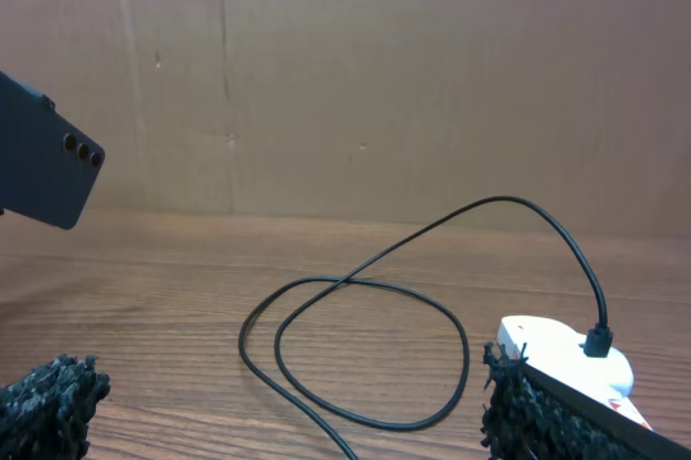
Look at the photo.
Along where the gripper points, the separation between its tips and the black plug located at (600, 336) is 14.9 centimeters.
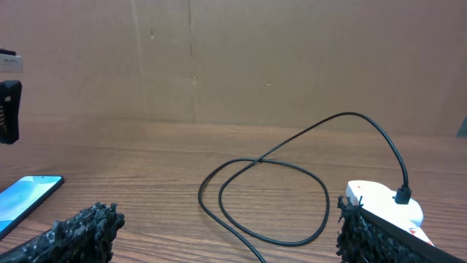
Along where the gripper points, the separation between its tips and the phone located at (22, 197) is 21.7 centimeters.
